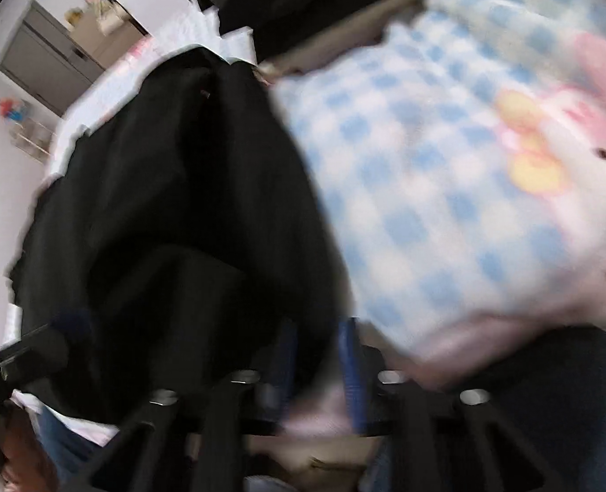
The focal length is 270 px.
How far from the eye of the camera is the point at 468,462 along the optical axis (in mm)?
41

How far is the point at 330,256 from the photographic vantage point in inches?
5.23

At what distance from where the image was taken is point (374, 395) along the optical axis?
0.231 feet

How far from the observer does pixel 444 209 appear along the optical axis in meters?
0.104

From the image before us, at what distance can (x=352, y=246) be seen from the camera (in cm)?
12.9

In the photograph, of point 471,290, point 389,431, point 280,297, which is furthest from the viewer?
point 280,297

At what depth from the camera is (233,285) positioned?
129 millimetres

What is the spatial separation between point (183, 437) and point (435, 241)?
11.6 cm

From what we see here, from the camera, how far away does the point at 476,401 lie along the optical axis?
57mm

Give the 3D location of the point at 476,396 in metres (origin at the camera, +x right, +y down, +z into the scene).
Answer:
(0.051, 0.044, 0.060)

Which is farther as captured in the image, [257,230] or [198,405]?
[257,230]

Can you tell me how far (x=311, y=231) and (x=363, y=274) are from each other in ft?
0.111

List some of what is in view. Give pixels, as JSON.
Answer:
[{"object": "grey cabinet", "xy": [49, 67]}]

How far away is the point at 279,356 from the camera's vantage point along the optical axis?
0.092 m

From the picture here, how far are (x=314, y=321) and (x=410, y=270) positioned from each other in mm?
50

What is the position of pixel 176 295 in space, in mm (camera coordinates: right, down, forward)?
(-66, 25, 129)

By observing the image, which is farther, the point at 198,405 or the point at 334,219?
the point at 334,219

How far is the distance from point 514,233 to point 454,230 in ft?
0.087
